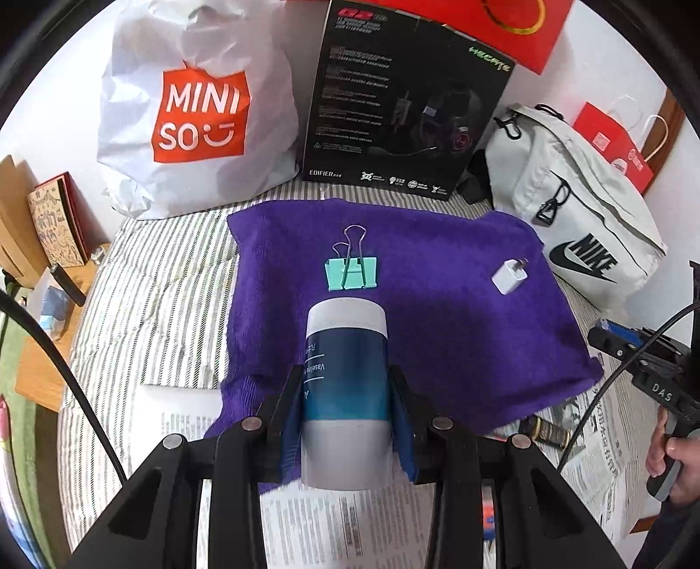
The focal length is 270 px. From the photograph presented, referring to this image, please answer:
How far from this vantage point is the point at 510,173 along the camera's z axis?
0.961 feet

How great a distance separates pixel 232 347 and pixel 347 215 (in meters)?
0.160

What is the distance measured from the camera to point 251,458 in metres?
0.062

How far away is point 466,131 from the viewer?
0.825 feet

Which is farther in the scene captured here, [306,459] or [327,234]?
[327,234]

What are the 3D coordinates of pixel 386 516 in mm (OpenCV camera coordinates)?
(28, 147, 142)

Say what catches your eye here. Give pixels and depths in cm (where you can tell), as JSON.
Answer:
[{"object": "white wall", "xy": [53, 66]}, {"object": "striped bed", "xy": [153, 280], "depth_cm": 20.6}, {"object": "wooden bedside table", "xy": [40, 377]}]

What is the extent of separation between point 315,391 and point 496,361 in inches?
7.82

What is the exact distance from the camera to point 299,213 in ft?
0.762

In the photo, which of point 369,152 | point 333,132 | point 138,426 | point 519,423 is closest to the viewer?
point 138,426

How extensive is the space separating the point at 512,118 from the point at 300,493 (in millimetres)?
493

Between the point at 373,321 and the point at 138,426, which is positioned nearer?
the point at 373,321

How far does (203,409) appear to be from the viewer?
6.23 inches

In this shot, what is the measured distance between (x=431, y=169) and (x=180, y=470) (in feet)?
1.213

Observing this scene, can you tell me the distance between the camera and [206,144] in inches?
6.80

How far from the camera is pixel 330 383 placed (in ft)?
0.297

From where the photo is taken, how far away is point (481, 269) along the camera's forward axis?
0.281 metres

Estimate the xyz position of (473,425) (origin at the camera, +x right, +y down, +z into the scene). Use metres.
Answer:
(0.102, 0.096, 0.181)
